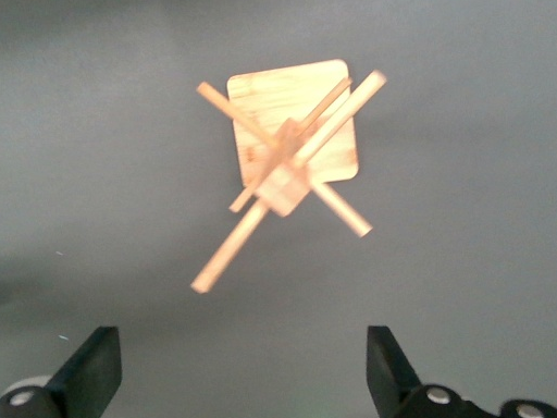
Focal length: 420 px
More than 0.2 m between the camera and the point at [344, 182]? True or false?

true

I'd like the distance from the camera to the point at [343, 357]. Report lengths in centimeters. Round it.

about 69 cm

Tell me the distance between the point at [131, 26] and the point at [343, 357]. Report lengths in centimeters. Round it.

about 59 cm

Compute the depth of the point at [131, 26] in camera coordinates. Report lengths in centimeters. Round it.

about 56 cm

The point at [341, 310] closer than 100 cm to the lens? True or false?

true

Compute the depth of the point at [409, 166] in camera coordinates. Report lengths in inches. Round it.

about 24 in

